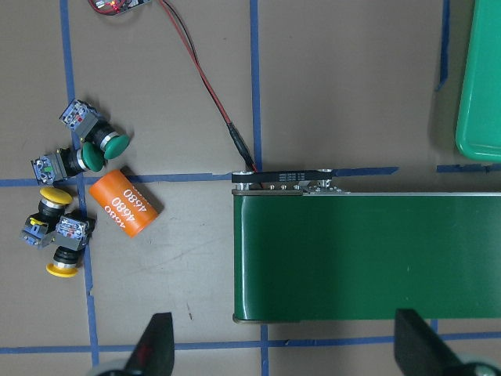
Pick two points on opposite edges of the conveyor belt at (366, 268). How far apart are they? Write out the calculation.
Physical size ≈ 15.0 cm
Opposite edges: (366, 193), (366, 319)
Apparent size = 319 - 193 = 126 px
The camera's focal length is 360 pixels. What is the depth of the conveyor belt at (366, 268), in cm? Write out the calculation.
Depth = focal length × physical size / apparent size = 360 × 15.0 / 126 = 42.9 cm
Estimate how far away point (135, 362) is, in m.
0.112
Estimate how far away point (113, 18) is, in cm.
46.8
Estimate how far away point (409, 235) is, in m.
0.424
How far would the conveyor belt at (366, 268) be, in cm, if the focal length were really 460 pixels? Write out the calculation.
Depth = focal length × physical size / apparent size = 460 × 15.0 / 126 = 54.8 cm
